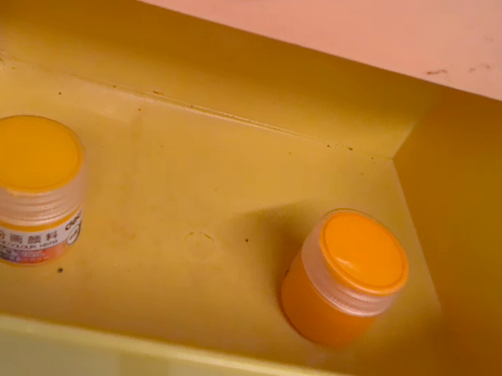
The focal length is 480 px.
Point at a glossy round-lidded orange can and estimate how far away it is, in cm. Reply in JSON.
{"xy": [349, 271], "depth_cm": 14.2}
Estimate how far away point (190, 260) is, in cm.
17.1
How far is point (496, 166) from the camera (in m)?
0.171
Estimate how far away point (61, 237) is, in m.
0.149
